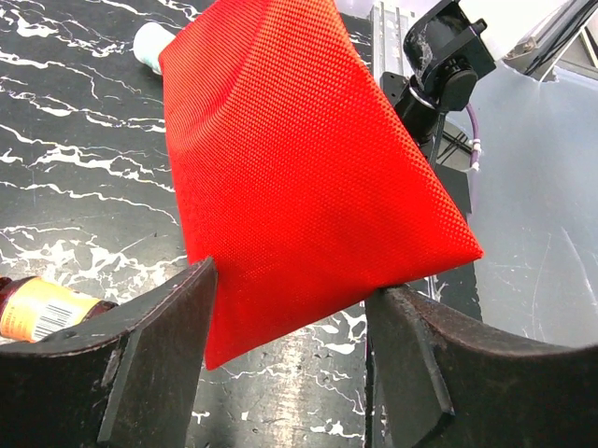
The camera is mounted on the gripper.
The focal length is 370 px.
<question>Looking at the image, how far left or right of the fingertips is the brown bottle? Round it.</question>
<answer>Left: 16cm.</answer>
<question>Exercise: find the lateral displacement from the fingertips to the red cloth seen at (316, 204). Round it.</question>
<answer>Right: 1cm.</answer>
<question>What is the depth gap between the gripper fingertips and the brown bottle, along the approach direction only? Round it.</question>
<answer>3cm.</answer>
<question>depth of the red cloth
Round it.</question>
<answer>12cm.</answer>
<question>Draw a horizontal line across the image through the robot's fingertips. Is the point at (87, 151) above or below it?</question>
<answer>Above.</answer>
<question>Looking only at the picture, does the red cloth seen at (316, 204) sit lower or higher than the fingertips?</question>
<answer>Higher.</answer>
